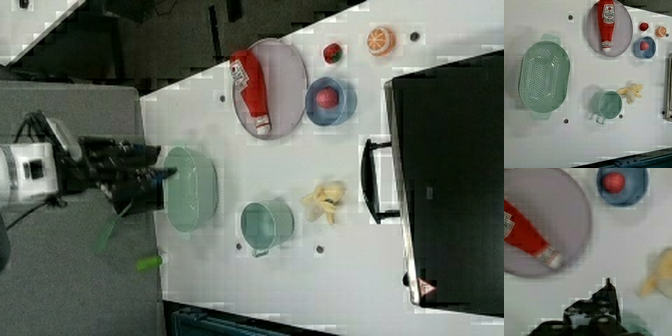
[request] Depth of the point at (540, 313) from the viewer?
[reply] About 0.601 m.
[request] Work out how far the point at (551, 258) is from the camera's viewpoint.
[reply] About 0.565 m.
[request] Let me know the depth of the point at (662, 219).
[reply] About 0.584 m.
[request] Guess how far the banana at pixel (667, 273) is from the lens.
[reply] About 0.584 m.
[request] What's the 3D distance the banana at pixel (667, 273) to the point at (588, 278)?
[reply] About 0.179 m.
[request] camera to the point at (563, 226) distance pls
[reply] About 0.594 m.
